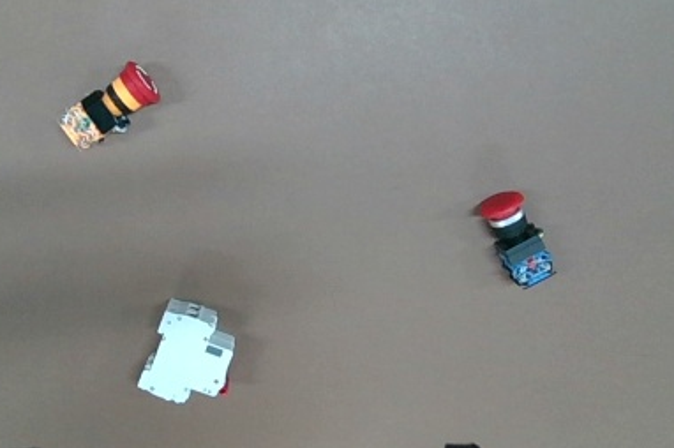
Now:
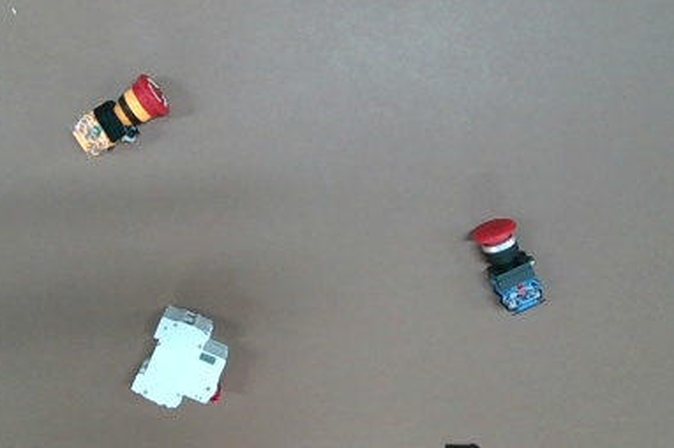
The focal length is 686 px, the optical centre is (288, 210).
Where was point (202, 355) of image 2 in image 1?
[208, 347]
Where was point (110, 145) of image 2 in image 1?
[100, 137]
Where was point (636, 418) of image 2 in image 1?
[650, 387]
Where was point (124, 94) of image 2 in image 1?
[112, 83]
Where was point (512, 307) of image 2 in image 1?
[522, 282]
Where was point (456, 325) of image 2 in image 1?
[465, 302]
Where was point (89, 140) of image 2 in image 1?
[78, 132]
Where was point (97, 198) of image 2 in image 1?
[90, 192]
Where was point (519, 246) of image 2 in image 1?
[527, 218]
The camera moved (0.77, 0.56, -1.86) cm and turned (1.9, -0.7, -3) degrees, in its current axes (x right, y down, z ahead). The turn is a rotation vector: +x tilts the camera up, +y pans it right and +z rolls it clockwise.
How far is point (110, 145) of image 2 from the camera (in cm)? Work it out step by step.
In image 1: (100, 137)
Lens distortion: small
Corrected for the turn = (100, 137) rotated by (-1.9, 0.7, 3) degrees = (113, 151)
Parallax in y = 151 - 145 = 6 px, too small to triangulate
Estimated depth ≈ 56.8 cm
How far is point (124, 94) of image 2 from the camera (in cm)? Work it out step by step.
In image 1: (112, 83)
Lens distortion: small
Corrected for the turn = (112, 83) rotated by (-1.9, 0.7, 3) degrees = (128, 98)
Parallax in x = 128 - 124 = 4 px, too small to triangulate
Estimated depth ≈ 56.0 cm
